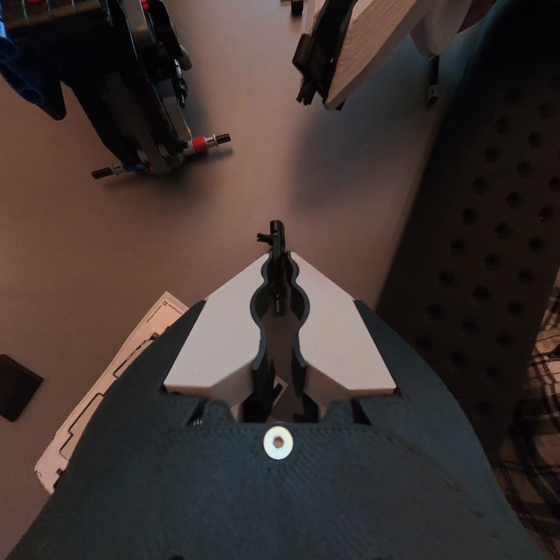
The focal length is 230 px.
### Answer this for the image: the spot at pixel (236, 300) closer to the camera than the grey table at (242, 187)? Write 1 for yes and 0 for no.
1

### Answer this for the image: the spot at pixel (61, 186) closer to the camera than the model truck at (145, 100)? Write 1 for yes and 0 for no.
0

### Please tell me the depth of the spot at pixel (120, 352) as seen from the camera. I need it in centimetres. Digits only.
16.1

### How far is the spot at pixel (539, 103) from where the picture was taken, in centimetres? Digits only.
15.3

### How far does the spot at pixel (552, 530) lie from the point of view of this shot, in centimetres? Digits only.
17.2

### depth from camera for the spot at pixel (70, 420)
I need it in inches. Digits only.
6.2

